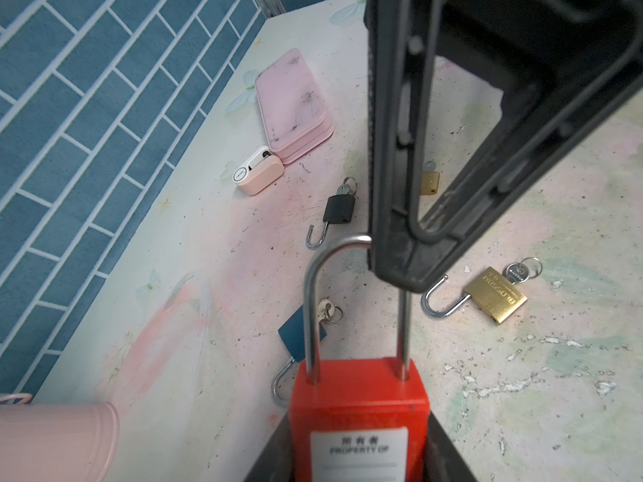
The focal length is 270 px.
Input: If the gripper swept sideways toward the brass padlock at [492, 290], which of its sides, left or right, would the gripper reach first, as seen from the camera?
Output: left
Input: Suppose a depth sensor read the brass padlock at [492, 290] as exactly as far away as the red padlock at [360, 402], and the reading for the red padlock at [360, 402] was accurate. Was the reading for the brass padlock at [492, 290] too high or too low?
Output: too low
Input: If you stood opposite the camera facing the lens, which side is the brass padlock at [492, 290] on, left or right?
Output: left
